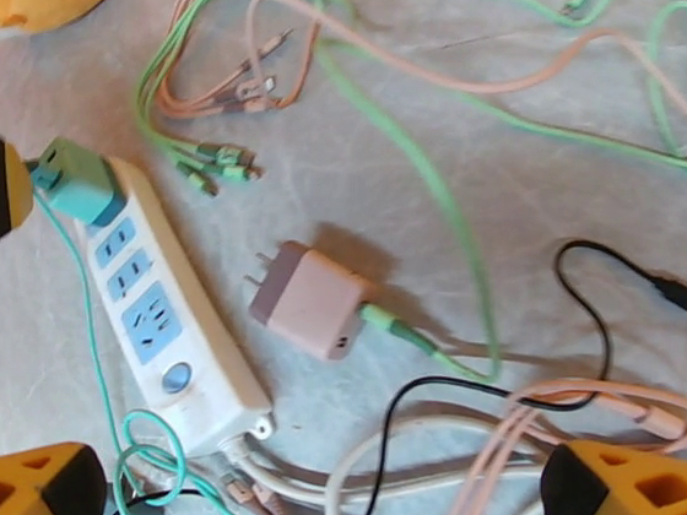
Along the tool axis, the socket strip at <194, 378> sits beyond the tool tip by 11.0 cm.
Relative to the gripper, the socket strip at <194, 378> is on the left.
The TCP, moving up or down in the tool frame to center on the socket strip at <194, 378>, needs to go 9.5 cm down.
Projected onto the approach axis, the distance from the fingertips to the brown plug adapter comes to 12.2 cm.
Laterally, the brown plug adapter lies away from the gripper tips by 0.8 cm left.
